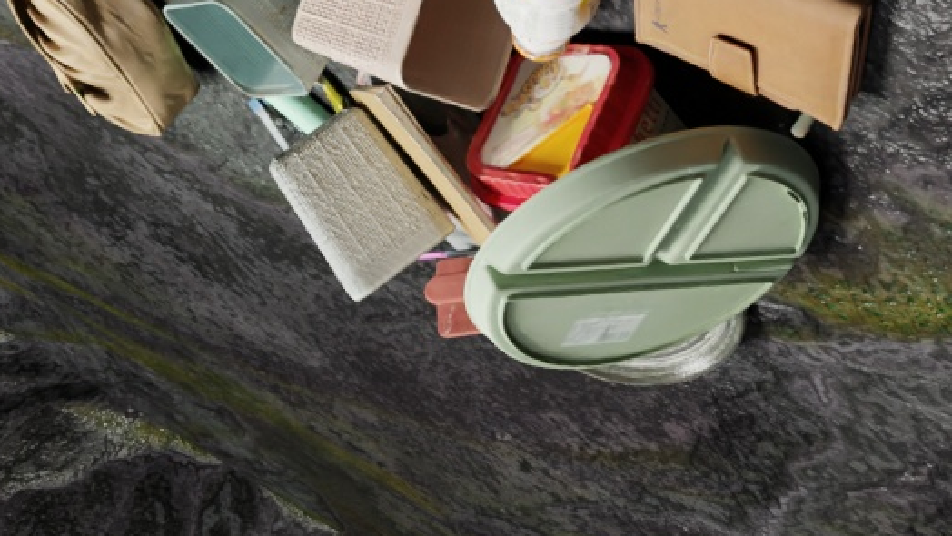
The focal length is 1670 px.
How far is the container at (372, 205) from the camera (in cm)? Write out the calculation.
Edges: (309, 134), (408, 268)
Physical size ≈ 12.0 cm
Apparent size = √((408 - 309)² + (268 - 134)²) = 167 px
Distance = focal length · physical size / apparent size = 1670 · 12.0 / 167 = 120.0 cm
